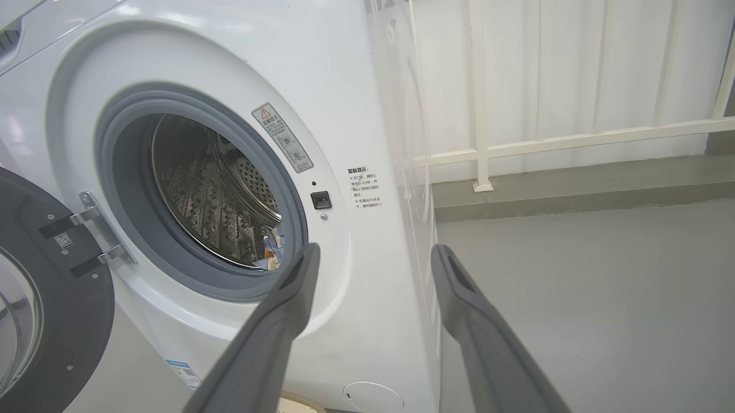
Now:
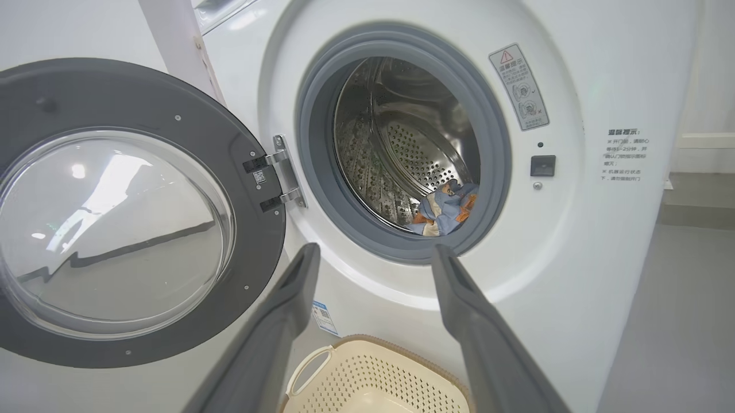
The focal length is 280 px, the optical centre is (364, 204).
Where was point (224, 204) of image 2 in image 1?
[18, 281]
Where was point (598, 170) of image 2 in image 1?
[353, 201]
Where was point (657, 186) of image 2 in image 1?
[395, 207]
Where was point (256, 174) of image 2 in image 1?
[59, 238]
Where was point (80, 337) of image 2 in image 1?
out of view
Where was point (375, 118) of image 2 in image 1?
[222, 157]
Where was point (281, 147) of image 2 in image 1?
[90, 203]
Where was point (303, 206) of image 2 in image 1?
[132, 263]
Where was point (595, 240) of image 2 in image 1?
[371, 256]
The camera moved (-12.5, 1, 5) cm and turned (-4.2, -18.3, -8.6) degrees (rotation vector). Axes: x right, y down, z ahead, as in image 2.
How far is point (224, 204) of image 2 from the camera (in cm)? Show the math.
Match in image 1: (18, 281)
Lens distortion: too large to triangulate
Depth ≈ 44.4 cm
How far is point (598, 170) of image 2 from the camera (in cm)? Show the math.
Match in image 1: (353, 201)
Lens distortion: too large to triangulate
Depth ≈ 24.3 cm
